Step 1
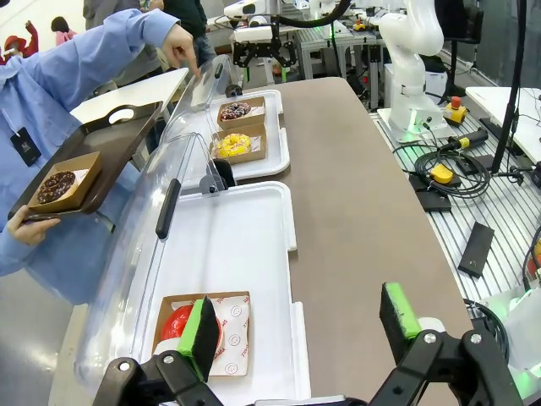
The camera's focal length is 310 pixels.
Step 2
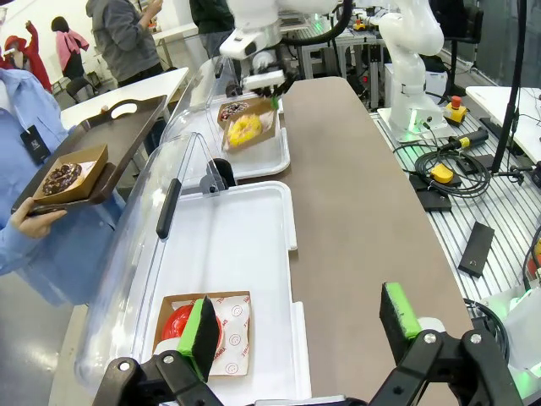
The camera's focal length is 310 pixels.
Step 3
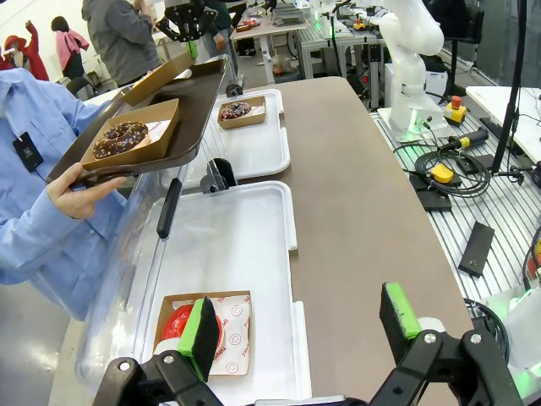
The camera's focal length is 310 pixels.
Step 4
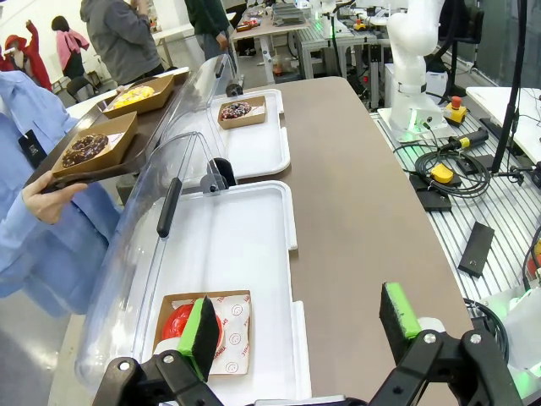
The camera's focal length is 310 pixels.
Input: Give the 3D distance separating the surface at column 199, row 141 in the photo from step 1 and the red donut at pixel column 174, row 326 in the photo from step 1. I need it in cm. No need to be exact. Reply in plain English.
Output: About 32 centimeters.
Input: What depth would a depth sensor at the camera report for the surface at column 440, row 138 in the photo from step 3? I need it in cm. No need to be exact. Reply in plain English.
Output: Roughly 89 centimeters from the viewpoint.
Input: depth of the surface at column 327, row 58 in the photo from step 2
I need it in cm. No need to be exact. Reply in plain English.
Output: About 276 centimeters from the camera.
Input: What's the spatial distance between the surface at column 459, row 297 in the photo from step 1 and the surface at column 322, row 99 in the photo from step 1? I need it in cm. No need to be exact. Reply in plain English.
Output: Around 72 centimeters.
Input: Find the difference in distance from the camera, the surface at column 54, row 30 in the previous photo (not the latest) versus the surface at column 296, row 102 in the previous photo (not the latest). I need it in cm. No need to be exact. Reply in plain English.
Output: Roughly 194 centimeters farther from the camera.
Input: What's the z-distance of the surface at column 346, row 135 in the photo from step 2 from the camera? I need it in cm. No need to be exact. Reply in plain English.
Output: Around 75 centimeters.
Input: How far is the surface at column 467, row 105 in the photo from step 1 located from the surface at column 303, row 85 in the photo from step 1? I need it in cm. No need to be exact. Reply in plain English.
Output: Straight line: 232 centimeters.
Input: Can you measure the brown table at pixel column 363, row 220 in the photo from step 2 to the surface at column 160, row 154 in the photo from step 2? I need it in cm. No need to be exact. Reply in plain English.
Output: roughly 37 centimeters
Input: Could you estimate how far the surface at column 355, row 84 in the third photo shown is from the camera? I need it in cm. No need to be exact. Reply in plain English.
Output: Looks like 259 centimeters.
